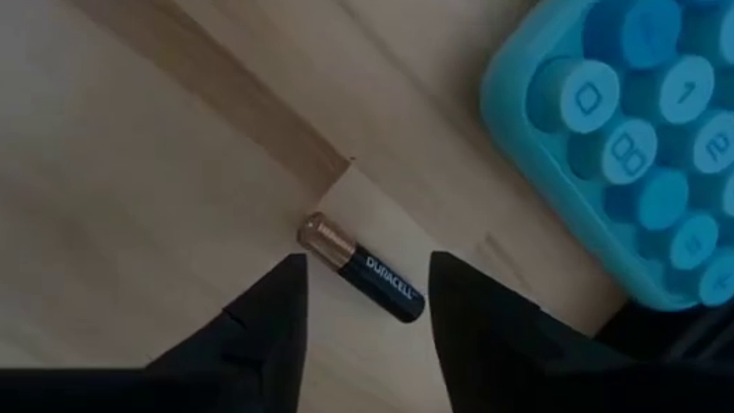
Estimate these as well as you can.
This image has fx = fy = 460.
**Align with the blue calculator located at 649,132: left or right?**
right

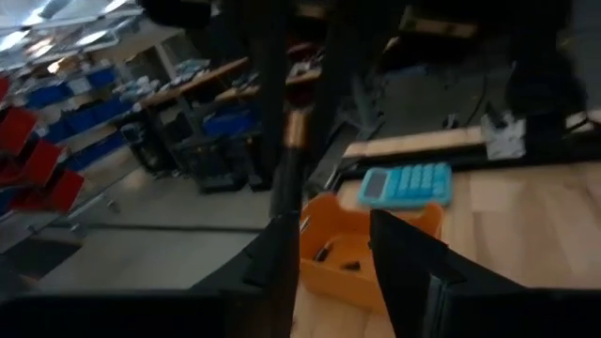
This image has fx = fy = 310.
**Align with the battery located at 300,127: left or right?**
left

